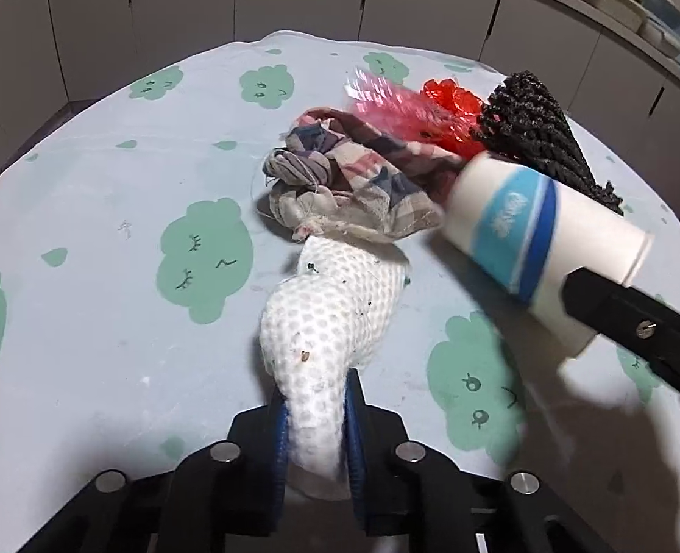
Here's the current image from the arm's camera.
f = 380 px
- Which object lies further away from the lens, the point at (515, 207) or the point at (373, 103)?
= point at (373, 103)
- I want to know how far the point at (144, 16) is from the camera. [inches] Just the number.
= 38.8
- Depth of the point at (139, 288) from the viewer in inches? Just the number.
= 5.5
